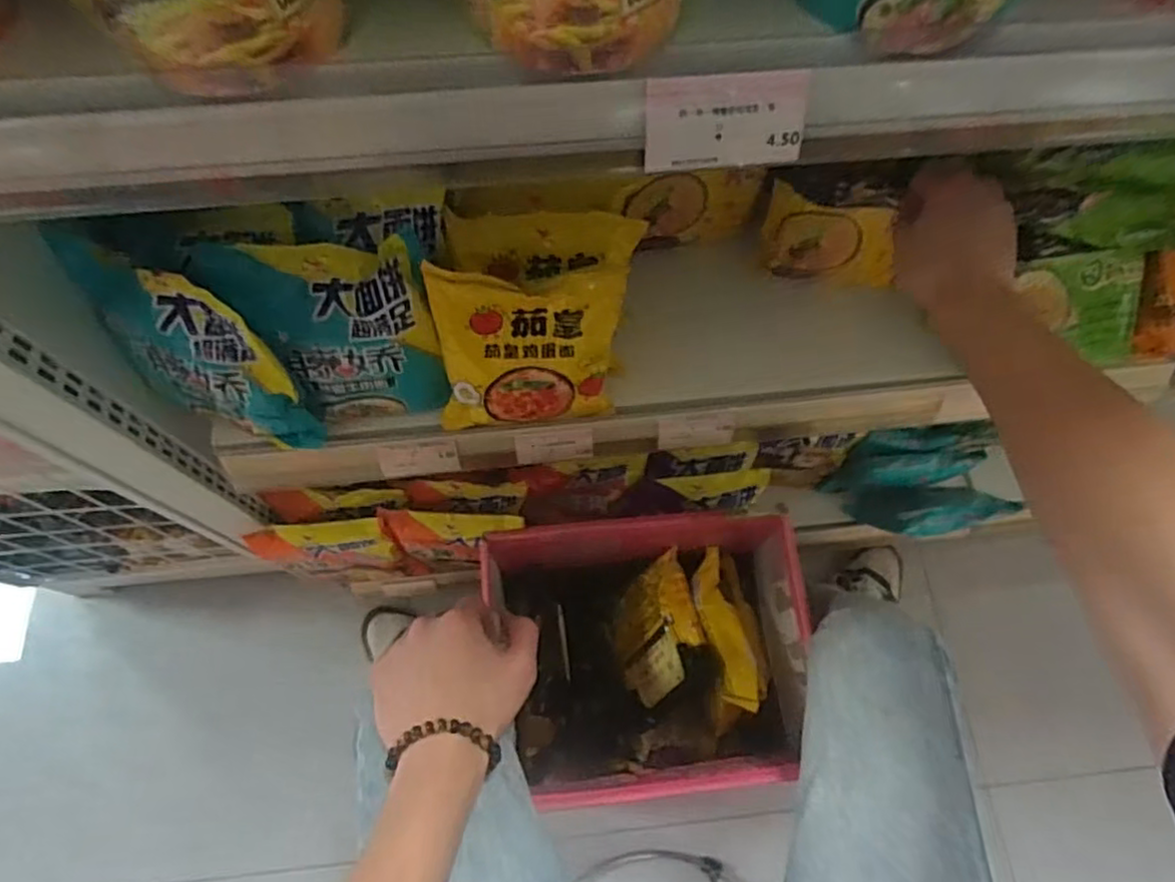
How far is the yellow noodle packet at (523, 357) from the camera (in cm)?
52.7
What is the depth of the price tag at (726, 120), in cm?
29.1
